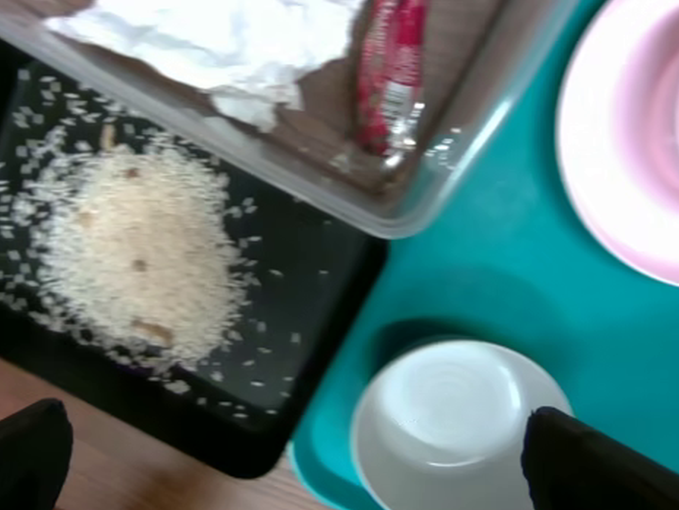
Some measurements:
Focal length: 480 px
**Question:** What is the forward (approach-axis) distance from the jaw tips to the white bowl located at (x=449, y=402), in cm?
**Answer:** Approx. 16.4 centimetres.

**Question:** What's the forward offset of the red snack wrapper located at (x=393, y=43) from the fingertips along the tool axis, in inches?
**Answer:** That'd be 7.7 inches.

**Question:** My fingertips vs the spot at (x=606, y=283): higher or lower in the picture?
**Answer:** The fingertips are lower in the picture.

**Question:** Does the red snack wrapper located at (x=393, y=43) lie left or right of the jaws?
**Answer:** Going by the photo, right.

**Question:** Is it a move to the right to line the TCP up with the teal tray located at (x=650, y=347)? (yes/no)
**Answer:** yes

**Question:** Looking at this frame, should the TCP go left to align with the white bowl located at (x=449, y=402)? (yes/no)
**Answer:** no

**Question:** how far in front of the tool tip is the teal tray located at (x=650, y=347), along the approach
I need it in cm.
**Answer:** About 16.8 centimetres along the axis.

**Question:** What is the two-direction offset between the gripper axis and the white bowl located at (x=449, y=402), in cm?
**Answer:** The alignment correction needed for the white bowl located at (x=449, y=402) in the gripper frame is 9.5 centimetres to the right and 15.0 centimetres down.

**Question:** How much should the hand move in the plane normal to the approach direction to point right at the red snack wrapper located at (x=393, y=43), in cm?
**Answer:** Move 4.7 centimetres to the right and 6.3 centimetres up.

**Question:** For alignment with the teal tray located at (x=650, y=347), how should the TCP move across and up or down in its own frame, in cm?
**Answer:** In the end effector's frame, pointing the fingers straight at the teal tray located at (x=650, y=347) calls for a shift of 21.7 centimetres to the right and 10.9 centimetres down.

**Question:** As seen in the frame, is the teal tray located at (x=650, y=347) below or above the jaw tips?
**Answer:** In the frame, the teal tray located at (x=650, y=347) is above the jaw tips.

